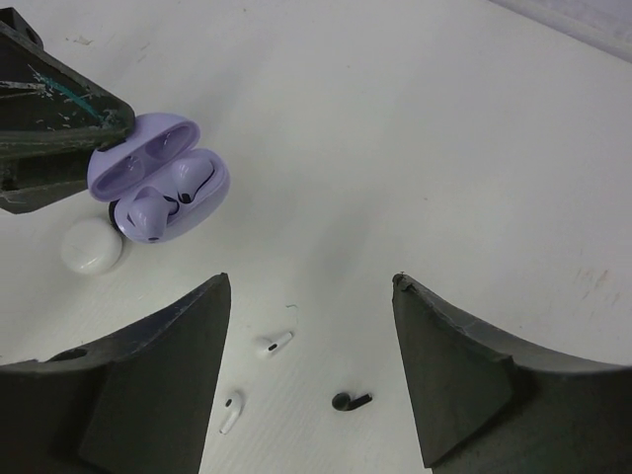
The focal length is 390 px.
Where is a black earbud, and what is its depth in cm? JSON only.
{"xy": [343, 404], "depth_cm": 30.2}
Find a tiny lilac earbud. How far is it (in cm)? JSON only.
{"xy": [194, 172], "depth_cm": 14.8}
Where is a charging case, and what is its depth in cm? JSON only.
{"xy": [134, 167], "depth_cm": 14.7}
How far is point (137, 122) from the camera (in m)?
0.139
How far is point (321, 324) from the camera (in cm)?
32.5
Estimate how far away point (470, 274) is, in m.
0.338
